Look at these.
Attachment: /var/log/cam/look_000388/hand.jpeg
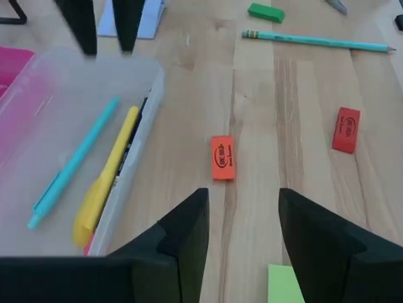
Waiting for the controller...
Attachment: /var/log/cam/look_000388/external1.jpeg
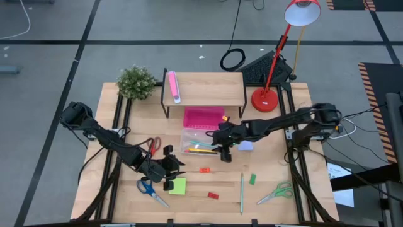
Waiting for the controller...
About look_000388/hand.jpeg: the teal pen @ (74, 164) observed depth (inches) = 9.7
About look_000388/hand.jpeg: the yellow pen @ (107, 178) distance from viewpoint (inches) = 9.1
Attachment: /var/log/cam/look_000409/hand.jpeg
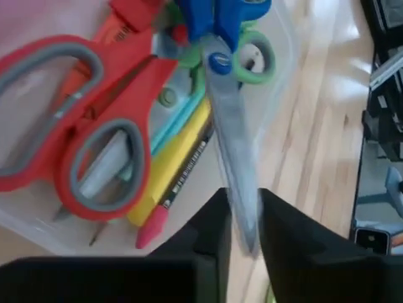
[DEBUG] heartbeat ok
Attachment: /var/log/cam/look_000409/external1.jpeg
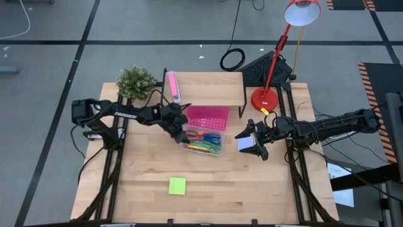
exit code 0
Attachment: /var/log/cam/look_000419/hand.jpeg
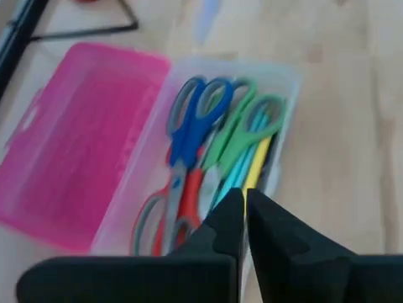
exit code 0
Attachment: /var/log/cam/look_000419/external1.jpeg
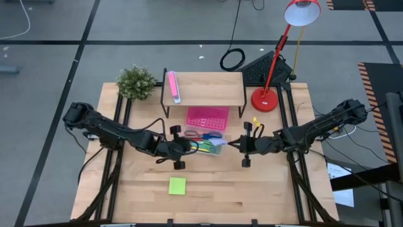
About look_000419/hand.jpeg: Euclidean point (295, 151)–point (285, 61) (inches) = 4.1
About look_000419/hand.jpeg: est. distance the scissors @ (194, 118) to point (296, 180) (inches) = 4.2
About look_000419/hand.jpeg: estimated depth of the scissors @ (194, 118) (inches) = 9.9
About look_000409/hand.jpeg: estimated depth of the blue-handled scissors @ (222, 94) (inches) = 4.3
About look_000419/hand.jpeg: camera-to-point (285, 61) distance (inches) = 11.1
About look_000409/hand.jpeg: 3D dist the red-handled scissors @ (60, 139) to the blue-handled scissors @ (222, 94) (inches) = 2.7
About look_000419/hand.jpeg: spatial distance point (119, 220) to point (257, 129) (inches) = 5.8
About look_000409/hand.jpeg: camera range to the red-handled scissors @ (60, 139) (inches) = 4.5
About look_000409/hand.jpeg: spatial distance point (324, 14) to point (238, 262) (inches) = 13.2
